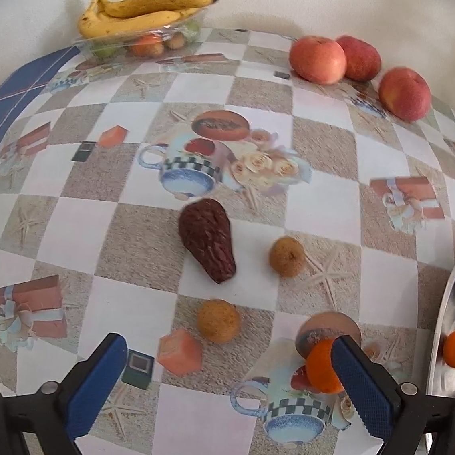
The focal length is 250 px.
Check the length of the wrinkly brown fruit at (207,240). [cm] Roughly 5.3cm
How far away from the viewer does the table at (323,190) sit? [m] Roughly 0.190m
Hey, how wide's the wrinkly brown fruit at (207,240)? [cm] Roughly 2.9cm
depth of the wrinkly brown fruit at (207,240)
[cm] Roughly 15.0cm
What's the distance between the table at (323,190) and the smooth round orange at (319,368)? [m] Roughly 0.141m
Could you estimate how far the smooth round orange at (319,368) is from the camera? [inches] Roughly 5.2in
